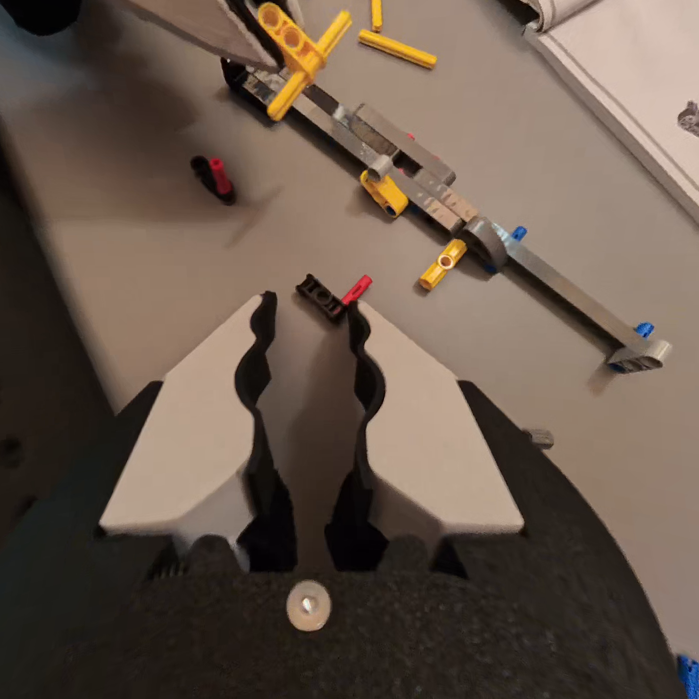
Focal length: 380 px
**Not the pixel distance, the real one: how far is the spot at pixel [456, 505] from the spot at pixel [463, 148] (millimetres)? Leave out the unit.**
168

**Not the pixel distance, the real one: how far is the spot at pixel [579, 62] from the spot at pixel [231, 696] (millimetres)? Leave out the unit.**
260

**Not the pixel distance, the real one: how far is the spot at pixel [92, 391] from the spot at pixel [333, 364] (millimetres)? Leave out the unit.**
92

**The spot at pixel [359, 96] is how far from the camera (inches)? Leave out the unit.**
7.0

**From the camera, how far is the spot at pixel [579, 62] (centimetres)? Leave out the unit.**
18.9

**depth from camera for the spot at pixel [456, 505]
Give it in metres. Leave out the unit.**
0.068

